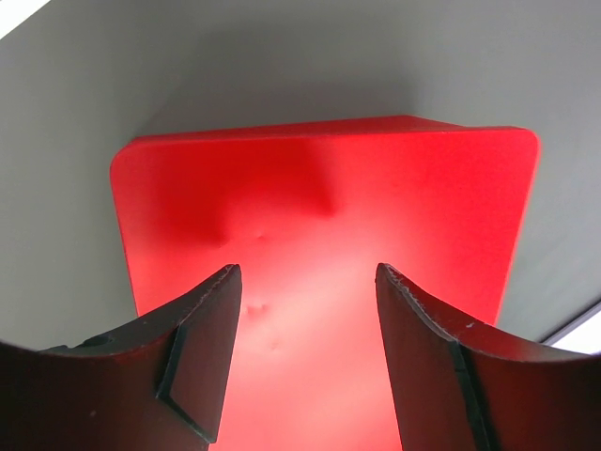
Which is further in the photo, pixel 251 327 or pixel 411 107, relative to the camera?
pixel 411 107

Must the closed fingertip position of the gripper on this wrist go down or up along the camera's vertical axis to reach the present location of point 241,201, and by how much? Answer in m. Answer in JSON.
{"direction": "up", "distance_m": 0.030}

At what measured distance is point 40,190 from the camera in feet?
0.622

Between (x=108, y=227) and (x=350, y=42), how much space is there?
182 mm

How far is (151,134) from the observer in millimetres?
200

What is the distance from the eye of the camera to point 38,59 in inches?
6.68

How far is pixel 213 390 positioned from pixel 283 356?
0.095 metres

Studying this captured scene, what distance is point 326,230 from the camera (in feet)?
0.578

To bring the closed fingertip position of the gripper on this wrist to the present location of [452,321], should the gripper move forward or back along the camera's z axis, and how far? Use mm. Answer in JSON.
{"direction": "back", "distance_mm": 63}

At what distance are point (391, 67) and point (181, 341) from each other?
22.4cm

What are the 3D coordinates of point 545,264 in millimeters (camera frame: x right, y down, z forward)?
(268, 43, 406)

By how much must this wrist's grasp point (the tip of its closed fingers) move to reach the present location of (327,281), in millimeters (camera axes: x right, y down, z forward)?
(10, 9, 38)

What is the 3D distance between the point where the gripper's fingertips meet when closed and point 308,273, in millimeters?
34

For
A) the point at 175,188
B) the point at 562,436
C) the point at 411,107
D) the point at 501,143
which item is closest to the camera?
the point at 562,436

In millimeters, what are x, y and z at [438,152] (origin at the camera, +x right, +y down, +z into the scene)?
(63, -35, 172)

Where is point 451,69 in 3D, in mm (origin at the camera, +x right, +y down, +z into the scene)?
(105, -112, 261)

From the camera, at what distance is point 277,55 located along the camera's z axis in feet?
0.692

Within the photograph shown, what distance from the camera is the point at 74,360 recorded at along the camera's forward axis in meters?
0.046

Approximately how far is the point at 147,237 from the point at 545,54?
325 millimetres

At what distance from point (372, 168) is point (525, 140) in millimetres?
78

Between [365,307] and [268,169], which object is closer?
[268,169]

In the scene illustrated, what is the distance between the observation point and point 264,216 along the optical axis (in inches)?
6.49

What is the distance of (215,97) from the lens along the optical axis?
206mm

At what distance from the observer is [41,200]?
0.191 meters

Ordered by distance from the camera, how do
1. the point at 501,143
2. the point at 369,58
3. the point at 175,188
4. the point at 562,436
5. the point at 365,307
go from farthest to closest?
the point at 369,58 → the point at 365,307 → the point at 501,143 → the point at 175,188 → the point at 562,436

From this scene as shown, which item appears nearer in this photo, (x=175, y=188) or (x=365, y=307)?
(x=175, y=188)

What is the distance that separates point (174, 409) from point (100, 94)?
0.553ft
